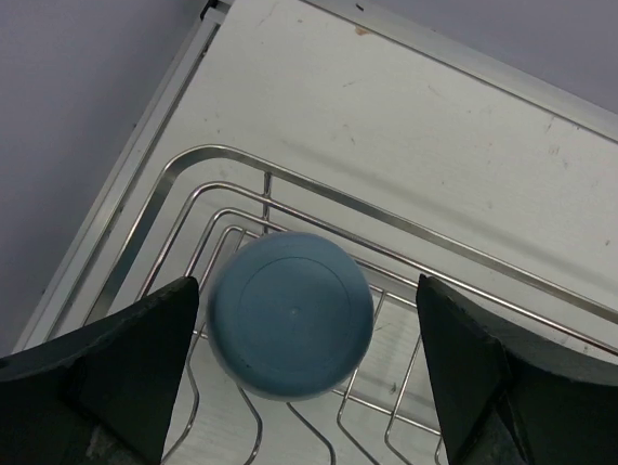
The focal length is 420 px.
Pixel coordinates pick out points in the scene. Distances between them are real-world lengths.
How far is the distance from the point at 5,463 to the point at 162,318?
0.194 feet

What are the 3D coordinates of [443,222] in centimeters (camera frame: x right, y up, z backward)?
(9.1, 0.7, -28.2)

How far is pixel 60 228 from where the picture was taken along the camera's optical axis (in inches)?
10.40

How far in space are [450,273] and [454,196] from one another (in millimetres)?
53

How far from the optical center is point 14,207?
0.226 m

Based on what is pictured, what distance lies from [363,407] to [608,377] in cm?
21.6

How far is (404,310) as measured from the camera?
27.0 centimetres

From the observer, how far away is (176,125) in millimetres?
285

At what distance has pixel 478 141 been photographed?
293mm

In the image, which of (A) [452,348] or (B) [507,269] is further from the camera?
(B) [507,269]

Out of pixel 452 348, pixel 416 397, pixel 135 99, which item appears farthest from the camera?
pixel 135 99

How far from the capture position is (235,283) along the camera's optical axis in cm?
13.8

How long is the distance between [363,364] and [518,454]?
19.9cm

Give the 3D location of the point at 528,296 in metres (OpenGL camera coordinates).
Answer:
(0.148, -0.043, -0.275)

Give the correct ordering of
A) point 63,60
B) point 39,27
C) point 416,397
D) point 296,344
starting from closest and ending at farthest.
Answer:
point 296,344 → point 39,27 → point 63,60 → point 416,397

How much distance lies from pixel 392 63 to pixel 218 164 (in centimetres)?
14.3

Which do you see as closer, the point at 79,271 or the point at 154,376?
the point at 154,376

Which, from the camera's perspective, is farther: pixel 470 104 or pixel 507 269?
pixel 470 104

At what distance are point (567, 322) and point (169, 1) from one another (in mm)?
344

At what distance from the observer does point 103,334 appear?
0.099m

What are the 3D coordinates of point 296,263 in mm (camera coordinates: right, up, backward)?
(-4, -10, -140)

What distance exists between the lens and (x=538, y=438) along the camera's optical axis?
0.204 ft

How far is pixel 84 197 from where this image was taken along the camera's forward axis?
27.4 centimetres
